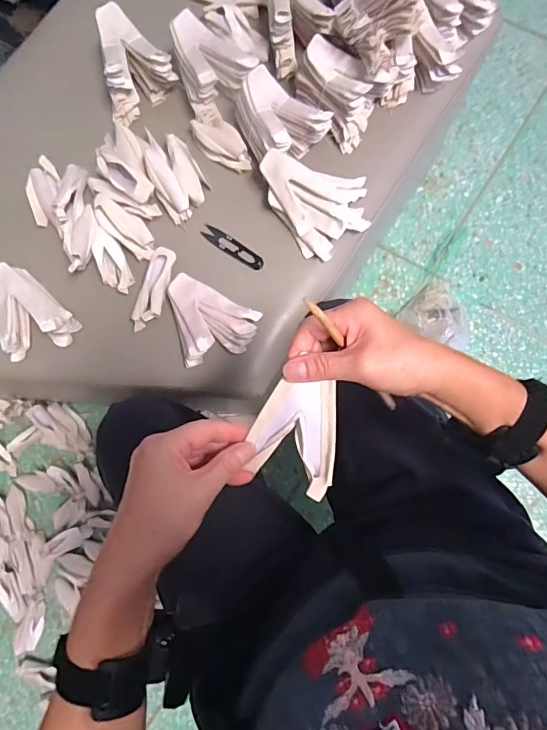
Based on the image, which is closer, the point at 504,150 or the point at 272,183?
the point at 272,183

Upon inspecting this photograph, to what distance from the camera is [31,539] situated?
2.759 feet

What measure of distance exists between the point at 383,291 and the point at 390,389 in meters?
0.705

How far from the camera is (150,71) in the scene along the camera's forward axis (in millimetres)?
594

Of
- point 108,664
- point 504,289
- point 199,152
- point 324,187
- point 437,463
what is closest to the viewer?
point 108,664

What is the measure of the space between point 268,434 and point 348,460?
225 millimetres

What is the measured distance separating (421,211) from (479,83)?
0.395 m

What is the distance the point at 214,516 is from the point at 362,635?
0.220 metres

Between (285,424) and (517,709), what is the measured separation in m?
0.207

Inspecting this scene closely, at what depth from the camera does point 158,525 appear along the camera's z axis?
11.03 inches

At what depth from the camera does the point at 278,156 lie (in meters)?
0.552

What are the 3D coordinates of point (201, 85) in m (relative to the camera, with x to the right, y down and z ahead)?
(-0.097, -0.377, 0.576)

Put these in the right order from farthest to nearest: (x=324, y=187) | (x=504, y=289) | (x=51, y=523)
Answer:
(x=504, y=289), (x=51, y=523), (x=324, y=187)

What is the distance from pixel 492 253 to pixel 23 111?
0.982 m

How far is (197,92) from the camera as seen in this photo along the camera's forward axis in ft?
1.922

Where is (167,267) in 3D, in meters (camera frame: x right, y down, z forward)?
(-0.141, -0.129, 0.568)

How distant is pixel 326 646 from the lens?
307 millimetres

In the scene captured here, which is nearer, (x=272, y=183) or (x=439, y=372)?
(x=439, y=372)

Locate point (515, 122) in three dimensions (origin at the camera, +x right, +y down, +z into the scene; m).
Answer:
(0.594, -0.595, 1.050)

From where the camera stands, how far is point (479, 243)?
989mm

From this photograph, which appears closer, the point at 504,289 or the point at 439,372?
the point at 439,372

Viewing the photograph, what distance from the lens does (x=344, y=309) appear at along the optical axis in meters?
0.310

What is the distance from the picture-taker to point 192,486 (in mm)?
296
